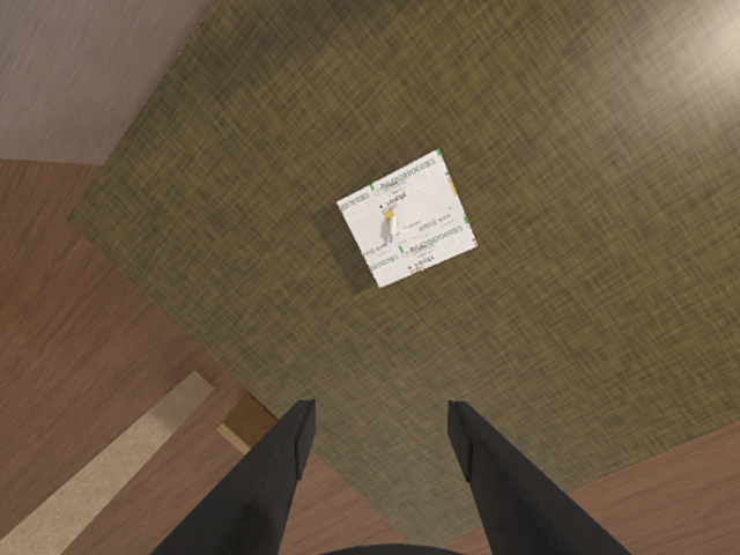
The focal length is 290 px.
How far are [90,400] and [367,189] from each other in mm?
2480

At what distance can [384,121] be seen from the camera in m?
0.387

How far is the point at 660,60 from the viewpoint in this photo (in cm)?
33.5

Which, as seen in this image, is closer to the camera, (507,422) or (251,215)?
(251,215)

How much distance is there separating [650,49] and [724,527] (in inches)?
103.26

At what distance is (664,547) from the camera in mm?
1681

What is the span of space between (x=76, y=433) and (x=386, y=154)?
9.258 ft

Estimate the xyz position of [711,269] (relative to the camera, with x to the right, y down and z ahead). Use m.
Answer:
(0.465, -0.010, 0.396)

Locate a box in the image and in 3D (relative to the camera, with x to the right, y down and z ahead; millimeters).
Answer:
(416, 216), at (63, -81, 389)

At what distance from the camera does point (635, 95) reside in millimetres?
348

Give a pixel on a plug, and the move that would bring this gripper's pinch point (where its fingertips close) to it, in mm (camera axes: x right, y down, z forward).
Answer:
(392,228), offset (25, -132, 249)

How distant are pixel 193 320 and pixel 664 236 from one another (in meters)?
0.733

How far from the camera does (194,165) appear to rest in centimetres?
43.4

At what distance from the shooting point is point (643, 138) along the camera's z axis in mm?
359

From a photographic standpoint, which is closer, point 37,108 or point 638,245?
point 638,245

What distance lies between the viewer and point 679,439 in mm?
478

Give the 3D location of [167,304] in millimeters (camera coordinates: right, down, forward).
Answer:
(-359, 48, 514)

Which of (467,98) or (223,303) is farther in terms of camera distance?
(223,303)

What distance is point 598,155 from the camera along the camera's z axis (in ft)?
1.215
